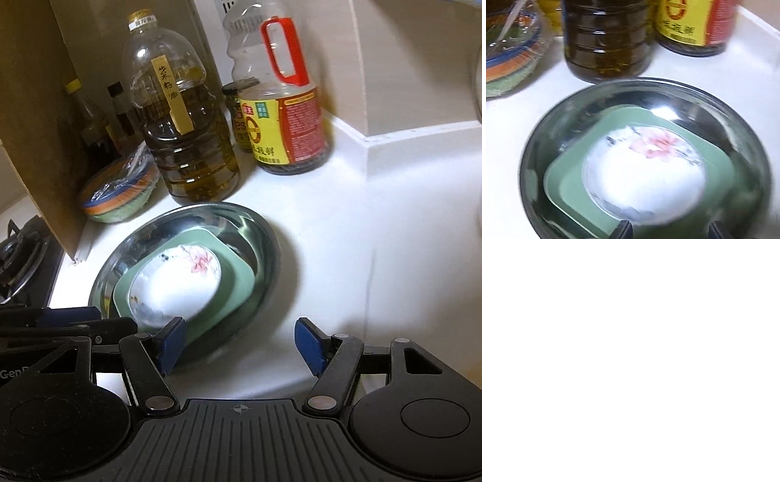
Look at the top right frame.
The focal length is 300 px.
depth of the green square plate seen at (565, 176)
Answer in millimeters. 263 mm
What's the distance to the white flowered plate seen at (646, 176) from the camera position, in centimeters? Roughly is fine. 26 cm
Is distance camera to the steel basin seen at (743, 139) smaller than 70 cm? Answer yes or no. Yes
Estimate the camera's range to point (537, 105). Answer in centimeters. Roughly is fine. 34 cm
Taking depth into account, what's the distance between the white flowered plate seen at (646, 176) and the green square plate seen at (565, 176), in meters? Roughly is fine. 0.07 m
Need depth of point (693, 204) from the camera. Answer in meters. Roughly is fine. 0.24 m
